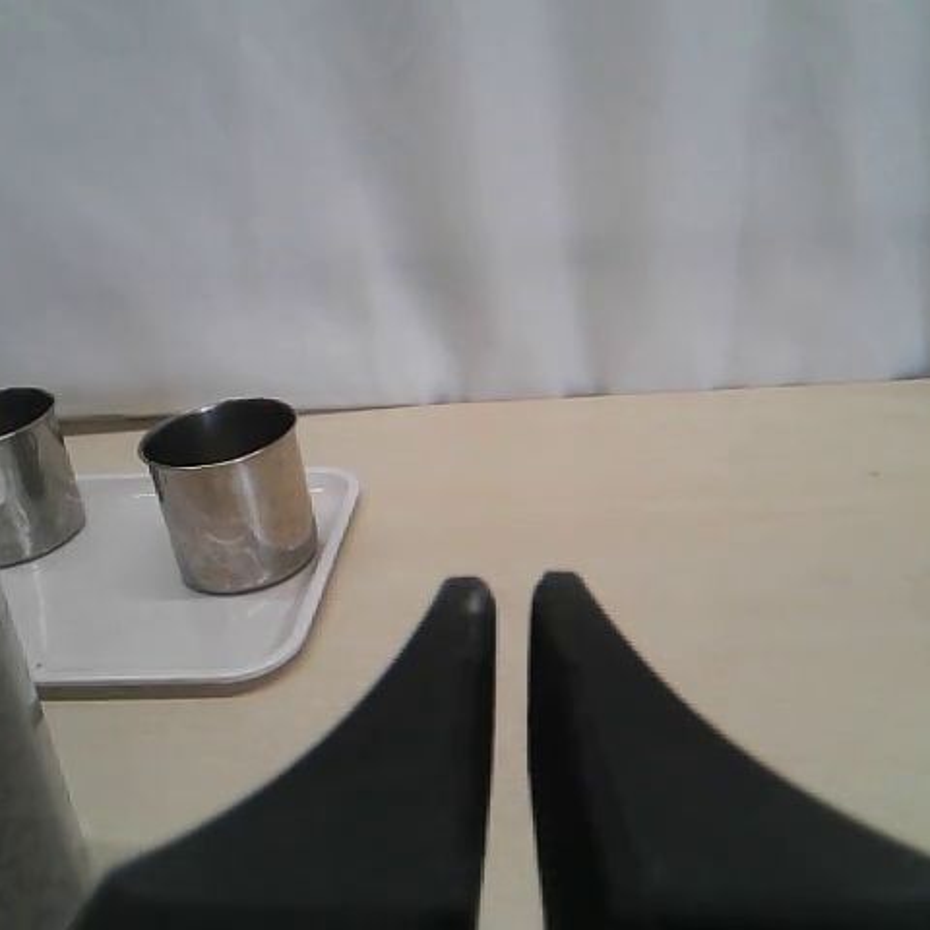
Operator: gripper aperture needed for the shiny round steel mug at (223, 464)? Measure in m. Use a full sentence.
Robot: To grasp the shiny round steel mug at (223, 464), the gripper must open about 0.076 meters.
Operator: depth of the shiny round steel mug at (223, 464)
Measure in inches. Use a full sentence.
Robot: The distance between the lens and the shiny round steel mug at (223, 464) is 19.1 inches.
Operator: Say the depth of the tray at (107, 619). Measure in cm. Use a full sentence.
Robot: The distance from the camera to the tray at (107, 619) is 50.2 centimeters.
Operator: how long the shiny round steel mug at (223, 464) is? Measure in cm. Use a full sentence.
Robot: Physically, the shiny round steel mug at (223, 464) is about 10.9 centimeters in length.
